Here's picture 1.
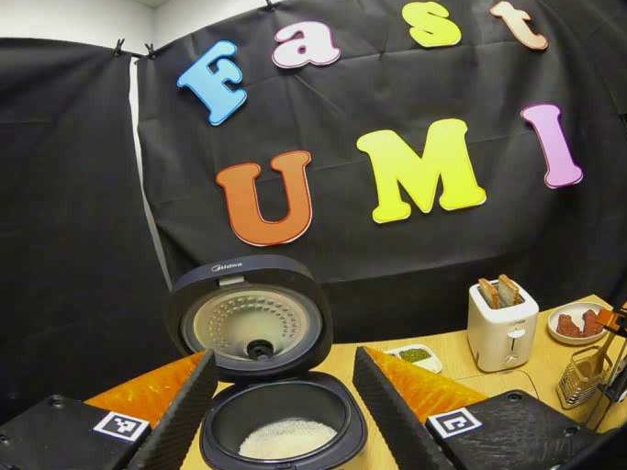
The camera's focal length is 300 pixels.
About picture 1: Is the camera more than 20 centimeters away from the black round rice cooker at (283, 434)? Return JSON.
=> {"result": true}
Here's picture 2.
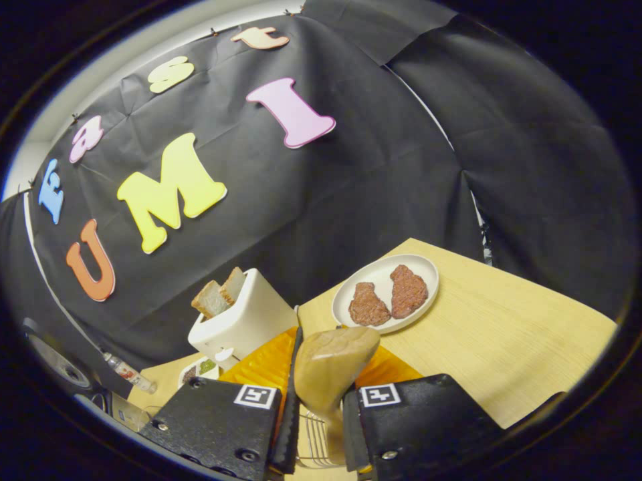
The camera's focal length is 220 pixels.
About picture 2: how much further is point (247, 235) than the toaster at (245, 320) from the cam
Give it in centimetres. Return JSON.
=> {"result_cm": 31.6}
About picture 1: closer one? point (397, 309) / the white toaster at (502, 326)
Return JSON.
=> {"result": "white toaster at (502, 326)"}
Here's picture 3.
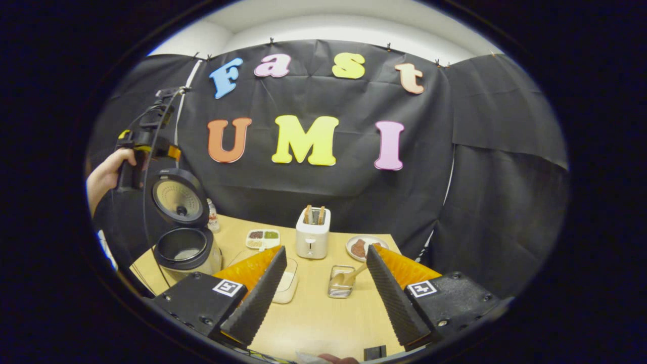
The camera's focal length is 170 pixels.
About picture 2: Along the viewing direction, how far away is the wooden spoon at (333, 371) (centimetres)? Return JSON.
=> {"result_cm": 6.7}
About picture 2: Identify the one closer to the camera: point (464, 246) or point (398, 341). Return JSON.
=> {"result": "point (398, 341)"}
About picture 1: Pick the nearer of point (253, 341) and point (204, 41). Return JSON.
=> {"result": "point (253, 341)"}
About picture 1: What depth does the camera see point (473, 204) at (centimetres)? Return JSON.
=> {"result_cm": 74.9}
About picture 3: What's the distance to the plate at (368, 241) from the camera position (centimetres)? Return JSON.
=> {"result_cm": 73.2}
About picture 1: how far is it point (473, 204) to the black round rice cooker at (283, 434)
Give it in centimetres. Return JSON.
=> {"result_cm": 78.0}
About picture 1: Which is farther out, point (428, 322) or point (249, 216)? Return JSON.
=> {"result": "point (249, 216)"}
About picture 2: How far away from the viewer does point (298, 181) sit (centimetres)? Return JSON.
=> {"result_cm": 56.7}
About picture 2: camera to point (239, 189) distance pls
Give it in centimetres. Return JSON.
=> {"result_cm": 55.5}
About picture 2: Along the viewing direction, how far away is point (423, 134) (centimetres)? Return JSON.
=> {"result_cm": 57.0}
